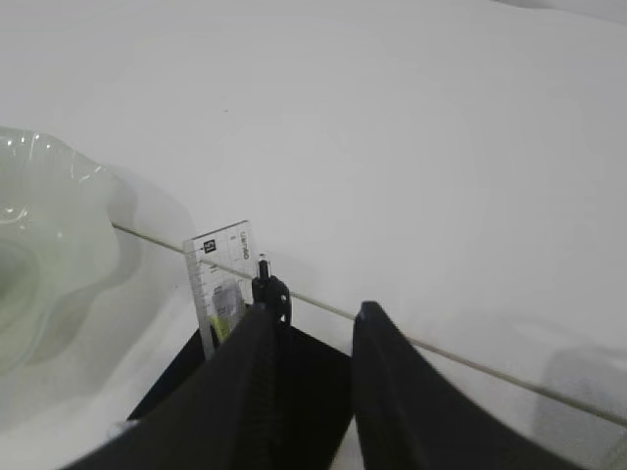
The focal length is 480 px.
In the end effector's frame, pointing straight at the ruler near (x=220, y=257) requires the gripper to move down.
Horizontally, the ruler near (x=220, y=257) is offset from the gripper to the left.
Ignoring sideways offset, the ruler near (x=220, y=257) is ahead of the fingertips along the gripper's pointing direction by 7.0 centimetres.
